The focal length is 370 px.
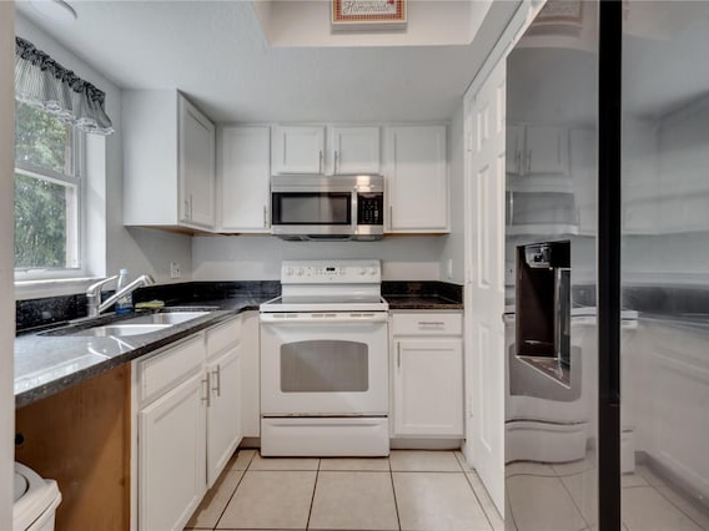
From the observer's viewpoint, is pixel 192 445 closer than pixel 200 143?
Yes

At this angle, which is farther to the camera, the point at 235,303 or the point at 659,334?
the point at 235,303

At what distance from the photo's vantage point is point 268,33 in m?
1.70

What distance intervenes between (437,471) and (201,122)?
2569 mm

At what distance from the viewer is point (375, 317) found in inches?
87.7

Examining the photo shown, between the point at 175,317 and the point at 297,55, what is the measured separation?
5.05ft

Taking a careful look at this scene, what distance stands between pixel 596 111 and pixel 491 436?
1617 millimetres

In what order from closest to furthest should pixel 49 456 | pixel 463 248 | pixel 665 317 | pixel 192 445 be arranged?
pixel 665 317
pixel 49 456
pixel 192 445
pixel 463 248

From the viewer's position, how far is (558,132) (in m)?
0.73

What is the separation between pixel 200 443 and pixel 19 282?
3.29 feet

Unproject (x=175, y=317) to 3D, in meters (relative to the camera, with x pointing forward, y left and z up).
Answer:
(2.12, 1.02, -0.29)

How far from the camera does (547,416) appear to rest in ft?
2.62

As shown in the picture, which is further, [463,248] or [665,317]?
[463,248]

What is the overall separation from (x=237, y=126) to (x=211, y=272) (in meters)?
1.11

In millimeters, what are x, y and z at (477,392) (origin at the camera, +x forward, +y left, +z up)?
(2026, -667, -688)

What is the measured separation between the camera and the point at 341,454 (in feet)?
7.31

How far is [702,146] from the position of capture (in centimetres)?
46

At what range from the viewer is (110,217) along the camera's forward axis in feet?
6.65

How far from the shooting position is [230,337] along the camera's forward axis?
6.68 feet

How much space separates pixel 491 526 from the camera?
5.49ft

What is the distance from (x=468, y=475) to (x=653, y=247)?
1.96 metres

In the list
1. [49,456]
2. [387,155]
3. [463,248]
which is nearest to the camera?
[49,456]

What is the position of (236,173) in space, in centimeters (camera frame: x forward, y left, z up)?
(263, 84, 65)
